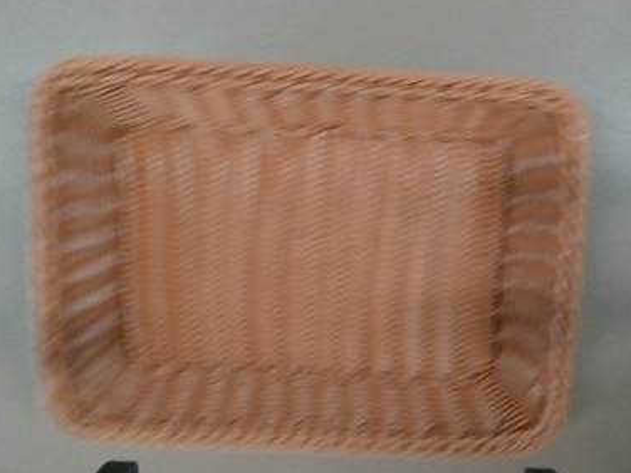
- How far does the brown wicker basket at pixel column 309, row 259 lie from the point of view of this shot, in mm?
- 469 mm
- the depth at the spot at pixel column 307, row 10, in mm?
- 454 mm
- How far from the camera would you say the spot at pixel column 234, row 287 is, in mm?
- 475 mm
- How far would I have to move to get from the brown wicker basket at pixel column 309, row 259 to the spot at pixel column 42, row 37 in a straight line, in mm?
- 238 mm
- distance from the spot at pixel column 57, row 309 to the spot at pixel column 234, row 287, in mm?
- 116 mm
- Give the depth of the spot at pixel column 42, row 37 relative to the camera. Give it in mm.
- 466 mm
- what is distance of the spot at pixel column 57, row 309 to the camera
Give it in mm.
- 427 mm
